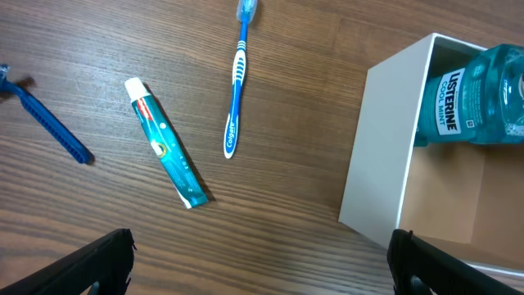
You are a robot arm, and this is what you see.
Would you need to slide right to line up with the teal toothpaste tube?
nope

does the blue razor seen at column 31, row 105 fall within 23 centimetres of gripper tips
nope

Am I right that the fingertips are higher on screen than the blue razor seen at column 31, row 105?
Nope.

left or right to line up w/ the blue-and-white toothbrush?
To bring the tool in line with the blue-and-white toothbrush, nudge it left.

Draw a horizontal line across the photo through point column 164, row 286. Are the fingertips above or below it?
In the photo, the fingertips are above point column 164, row 286.

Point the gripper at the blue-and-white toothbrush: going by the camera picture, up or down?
The gripper, to aim squarely at the blue-and-white toothbrush, must move in the image up.

